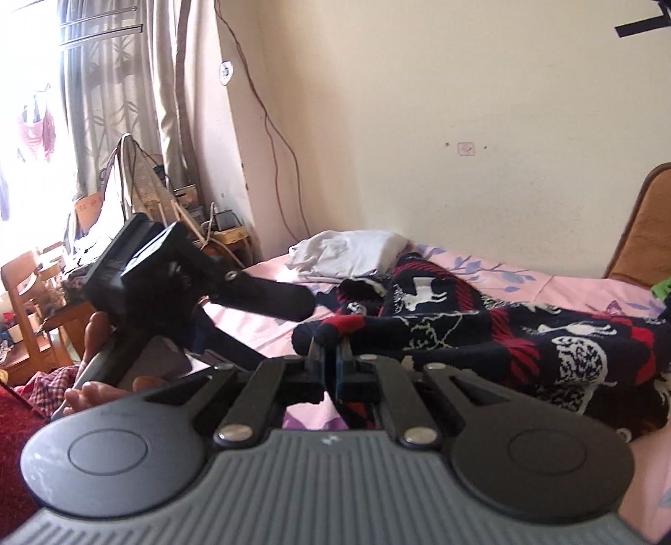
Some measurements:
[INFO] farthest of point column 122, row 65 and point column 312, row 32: Point column 122, row 65
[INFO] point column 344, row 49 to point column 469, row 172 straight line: 38.9 centimeters
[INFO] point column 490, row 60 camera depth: 37.0 centimeters
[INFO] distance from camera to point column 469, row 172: 51.4 centimeters
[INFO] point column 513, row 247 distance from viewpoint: 50.4 centimeters
